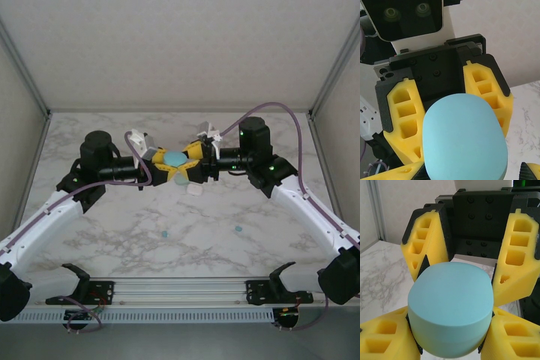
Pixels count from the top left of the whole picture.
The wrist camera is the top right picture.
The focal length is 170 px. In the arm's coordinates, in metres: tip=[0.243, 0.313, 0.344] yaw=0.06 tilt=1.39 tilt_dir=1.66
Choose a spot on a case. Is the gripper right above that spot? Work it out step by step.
Case: pixel (463, 146)
Going straight down, the gripper lands at: (477, 168)
Gap right in the image ≈ -0.003 m
Gap up in the image ≈ -0.001 m
Image right, in the arm's axes = (cos(yaw), sin(yaw)) = (cos(0.06), sin(0.06)) = (0.998, 0.060)
Image up, in the arm's axes = (-sin(yaw), cos(yaw)) = (-0.060, 0.998)
Move = gap right · image right + gap up · image up = -0.003 · (0.998, 0.060) + (-0.001) · (-0.060, 0.998) = (-0.003, -0.001) m
New position = tip + move = (0.243, 0.313) + (-0.003, -0.001) = (0.240, 0.312) m
Length of the move = √((-0.003)² + (-0.001)²) = 0.003 m
Lined up (within 0.02 m)? 0.003 < 0.02, so yes
